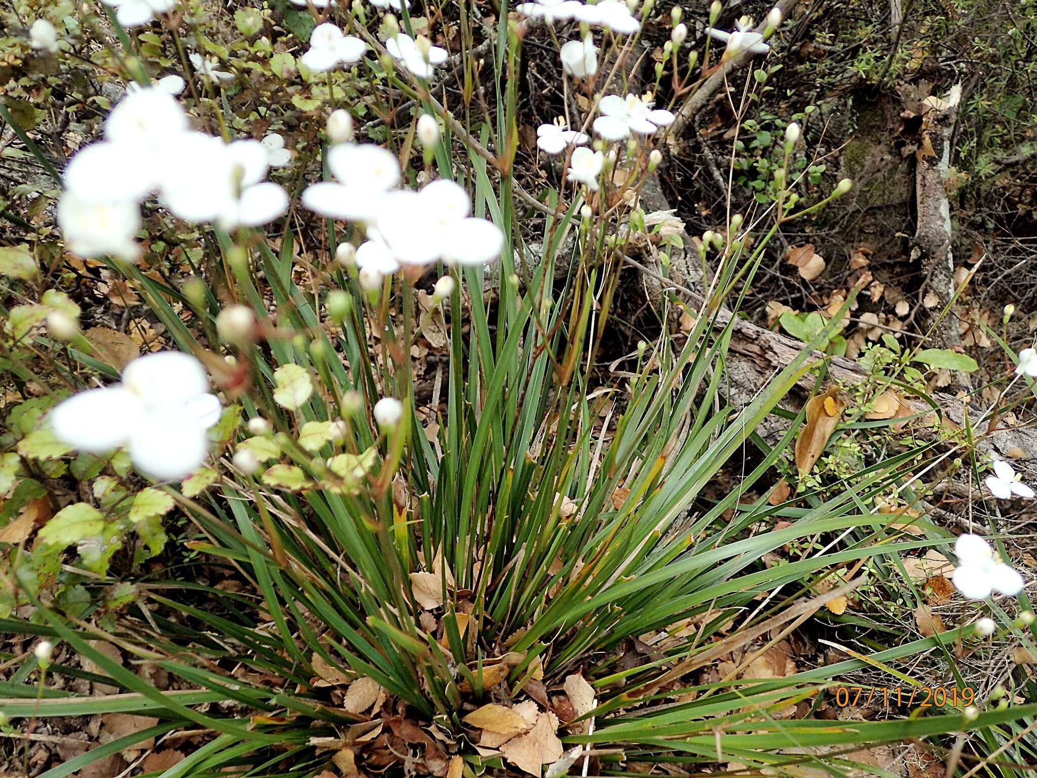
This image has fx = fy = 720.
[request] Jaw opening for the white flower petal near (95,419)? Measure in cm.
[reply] 1.0 cm
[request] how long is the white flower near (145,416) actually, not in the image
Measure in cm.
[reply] 2.8 cm
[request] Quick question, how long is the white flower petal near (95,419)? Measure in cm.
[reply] 1.4 cm
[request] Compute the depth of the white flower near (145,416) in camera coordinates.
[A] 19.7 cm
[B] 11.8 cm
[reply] [B] 11.8 cm
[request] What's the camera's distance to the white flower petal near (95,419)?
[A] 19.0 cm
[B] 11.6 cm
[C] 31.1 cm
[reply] [B] 11.6 cm
